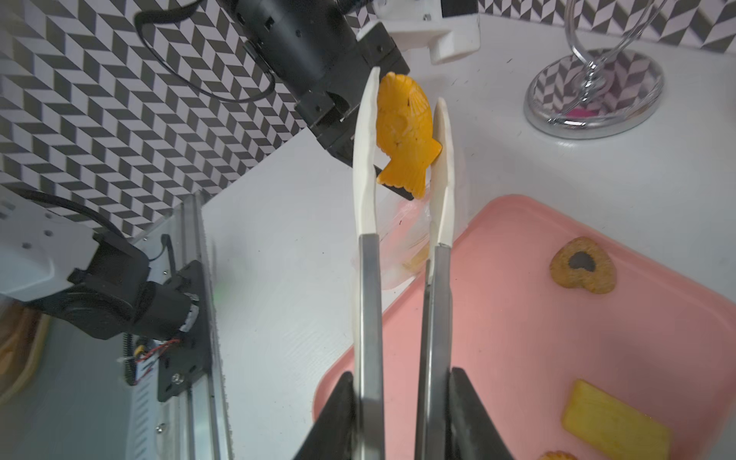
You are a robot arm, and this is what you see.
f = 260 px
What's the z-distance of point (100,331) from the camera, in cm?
Around 30.0 centimeters
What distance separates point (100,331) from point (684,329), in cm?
Around 57.3 centimeters
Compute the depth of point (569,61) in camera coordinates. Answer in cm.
Around 36.8 centimeters
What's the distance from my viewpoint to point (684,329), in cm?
Around 19.7 centimeters
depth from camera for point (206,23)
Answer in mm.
Around 450 millimeters
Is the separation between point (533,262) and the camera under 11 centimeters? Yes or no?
No
